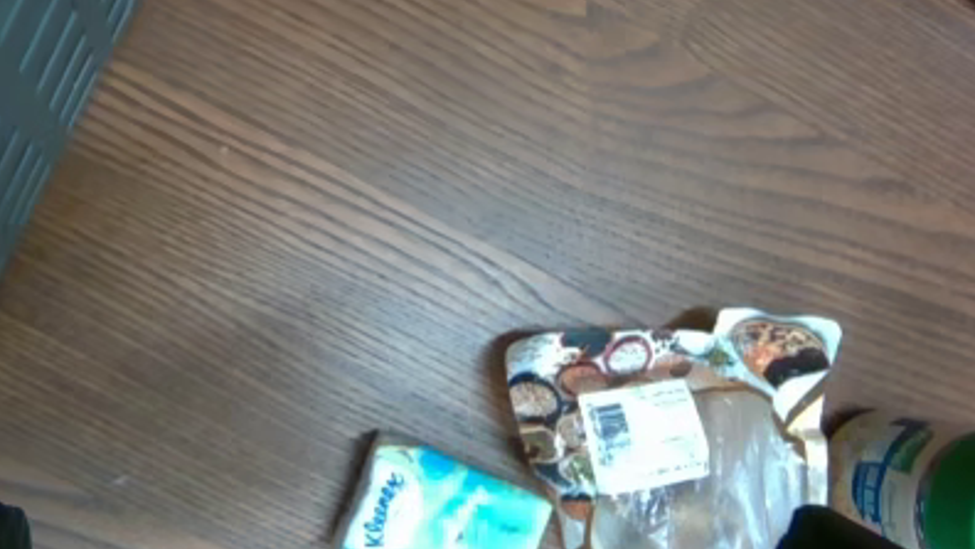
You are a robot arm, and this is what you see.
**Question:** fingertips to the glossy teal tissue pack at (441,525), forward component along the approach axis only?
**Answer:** approximately 16.2 centimeters

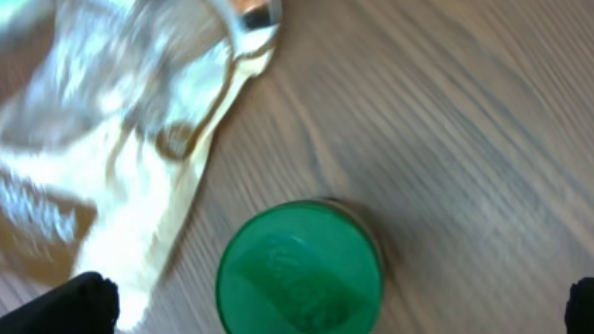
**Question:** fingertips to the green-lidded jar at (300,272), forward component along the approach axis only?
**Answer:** approximately 6.5 centimeters

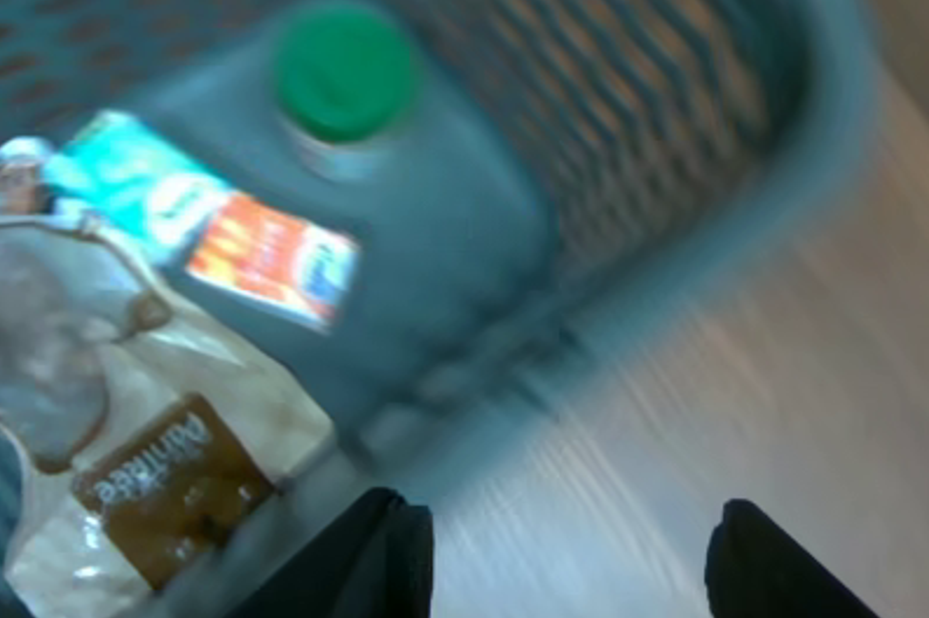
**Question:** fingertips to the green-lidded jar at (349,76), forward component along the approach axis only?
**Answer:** approximately 31.1 centimeters

